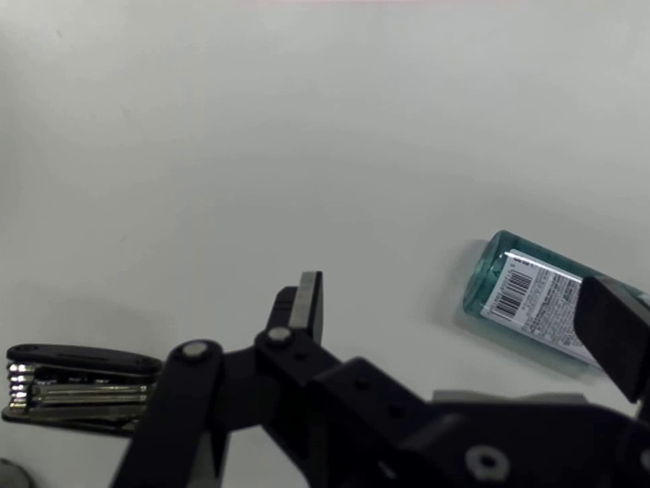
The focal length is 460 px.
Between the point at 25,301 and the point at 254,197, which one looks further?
the point at 25,301

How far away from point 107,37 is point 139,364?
198 mm

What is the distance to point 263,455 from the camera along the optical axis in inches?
11.13

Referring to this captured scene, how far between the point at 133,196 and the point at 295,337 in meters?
0.210

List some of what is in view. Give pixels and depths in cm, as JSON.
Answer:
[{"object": "bottle", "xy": [531, 299], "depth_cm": 23.2}]

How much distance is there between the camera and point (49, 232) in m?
0.297

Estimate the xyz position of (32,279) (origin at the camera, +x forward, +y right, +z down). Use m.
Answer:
(0.300, -0.182, 0.022)

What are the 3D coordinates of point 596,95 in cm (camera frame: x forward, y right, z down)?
(25.4, 15.3, -8.3)

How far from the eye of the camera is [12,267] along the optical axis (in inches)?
11.87

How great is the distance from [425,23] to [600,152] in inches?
4.88

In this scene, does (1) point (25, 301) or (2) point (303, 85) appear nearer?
(2) point (303, 85)

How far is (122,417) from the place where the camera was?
0.278 m

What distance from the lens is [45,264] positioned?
29.9 centimetres

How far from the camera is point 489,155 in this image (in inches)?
10.30

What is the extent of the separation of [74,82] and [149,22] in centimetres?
5.9

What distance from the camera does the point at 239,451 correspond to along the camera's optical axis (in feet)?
0.935

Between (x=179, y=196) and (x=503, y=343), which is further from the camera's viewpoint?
(x=179, y=196)

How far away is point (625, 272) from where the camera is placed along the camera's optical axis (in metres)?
0.252
